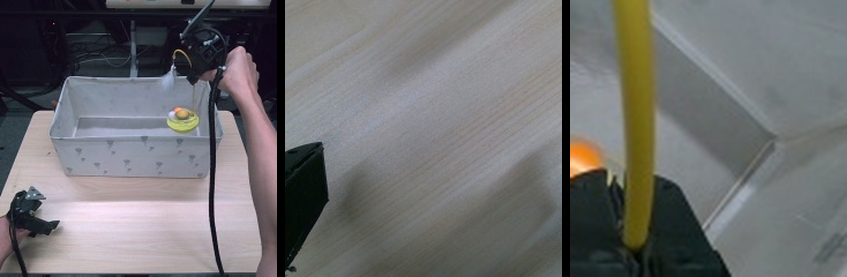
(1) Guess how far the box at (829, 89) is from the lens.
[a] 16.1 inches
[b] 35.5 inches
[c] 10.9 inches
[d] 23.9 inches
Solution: a
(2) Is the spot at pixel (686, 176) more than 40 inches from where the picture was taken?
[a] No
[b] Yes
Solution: a
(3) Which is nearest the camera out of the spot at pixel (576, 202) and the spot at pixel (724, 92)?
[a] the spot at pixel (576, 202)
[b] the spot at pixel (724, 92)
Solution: a
